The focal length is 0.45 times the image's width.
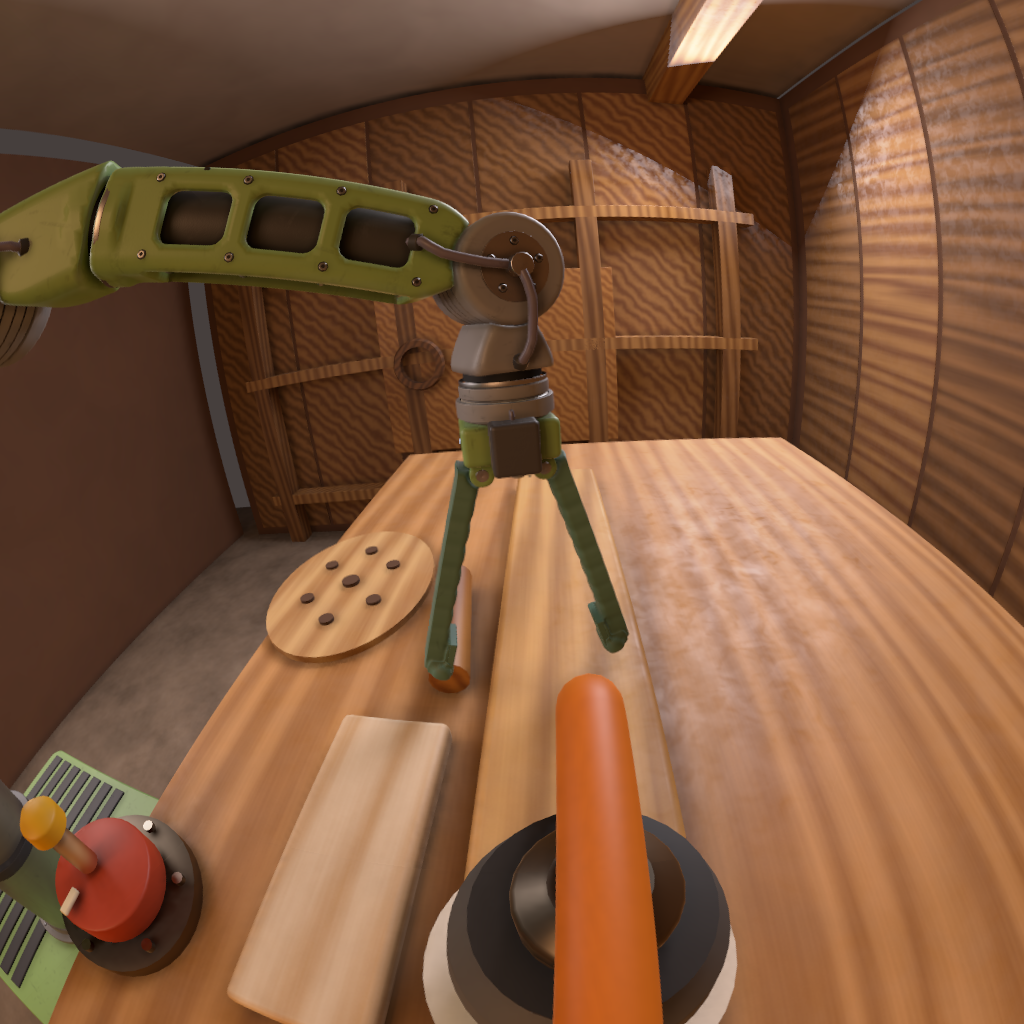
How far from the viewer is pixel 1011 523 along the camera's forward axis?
78.9 cm

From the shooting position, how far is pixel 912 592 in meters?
0.488

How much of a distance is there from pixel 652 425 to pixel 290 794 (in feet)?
7.613

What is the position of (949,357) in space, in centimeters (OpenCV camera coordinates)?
(149.4, -52.8, 99.4)

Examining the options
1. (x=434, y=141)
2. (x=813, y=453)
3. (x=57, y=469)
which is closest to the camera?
(x=57, y=469)

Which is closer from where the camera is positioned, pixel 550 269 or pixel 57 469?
pixel 550 269

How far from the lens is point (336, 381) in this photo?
231.9cm

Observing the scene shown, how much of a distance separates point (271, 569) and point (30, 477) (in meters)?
1.424

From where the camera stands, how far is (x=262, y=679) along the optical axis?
480 millimetres

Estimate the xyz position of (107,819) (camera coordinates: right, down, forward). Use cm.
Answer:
(-36.1, 27.4, 22.7)

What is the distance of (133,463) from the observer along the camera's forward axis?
180.5 centimetres

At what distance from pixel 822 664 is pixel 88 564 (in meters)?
2.550

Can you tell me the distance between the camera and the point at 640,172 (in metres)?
1.772

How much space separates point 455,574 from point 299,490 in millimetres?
2520

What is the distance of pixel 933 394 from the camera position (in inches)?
44.03

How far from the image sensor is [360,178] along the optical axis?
1.843m

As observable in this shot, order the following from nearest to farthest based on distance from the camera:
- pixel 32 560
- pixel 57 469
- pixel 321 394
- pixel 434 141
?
pixel 32 560
pixel 57 469
pixel 434 141
pixel 321 394

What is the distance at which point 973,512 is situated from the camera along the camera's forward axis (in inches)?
37.98

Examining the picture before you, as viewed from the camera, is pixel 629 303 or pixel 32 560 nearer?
pixel 32 560

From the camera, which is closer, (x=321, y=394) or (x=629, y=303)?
(x=629, y=303)

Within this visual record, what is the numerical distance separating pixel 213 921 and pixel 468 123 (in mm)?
2716

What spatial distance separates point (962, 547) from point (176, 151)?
3.995 metres

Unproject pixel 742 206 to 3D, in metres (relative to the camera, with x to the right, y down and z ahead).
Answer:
(1.184, -1.569, 1.785)
